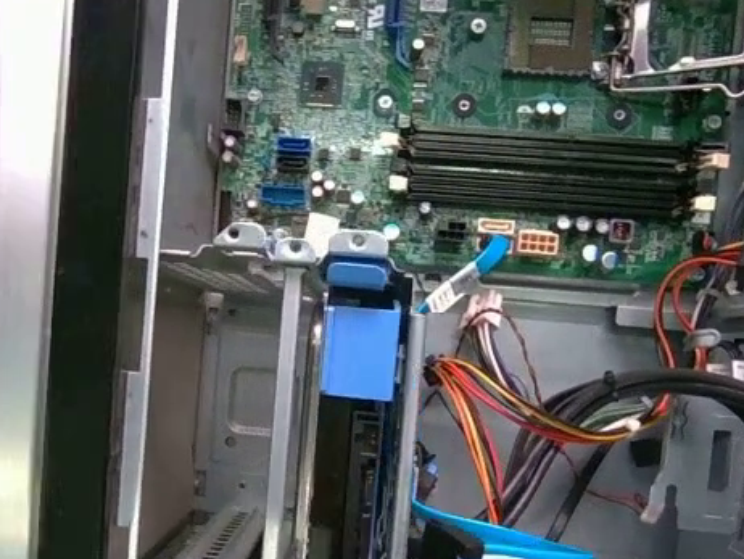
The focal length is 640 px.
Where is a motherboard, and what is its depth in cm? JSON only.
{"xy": [440, 113], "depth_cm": 31.7}
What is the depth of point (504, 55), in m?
0.31
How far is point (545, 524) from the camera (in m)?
0.33
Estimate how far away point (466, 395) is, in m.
0.28
